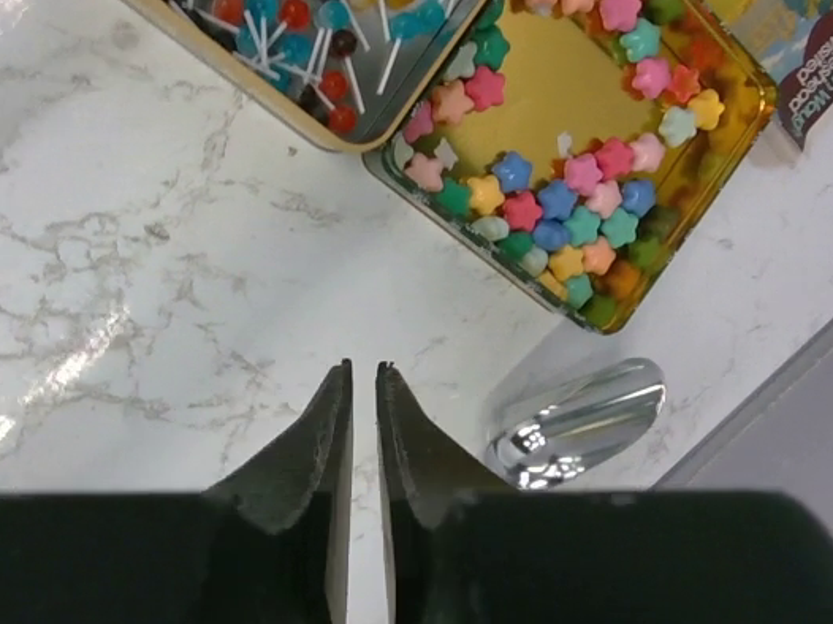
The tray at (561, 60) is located 11 inches from the end effector's fingertips.
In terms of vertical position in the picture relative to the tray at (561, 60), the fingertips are further down.
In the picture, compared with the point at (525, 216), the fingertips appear lower.
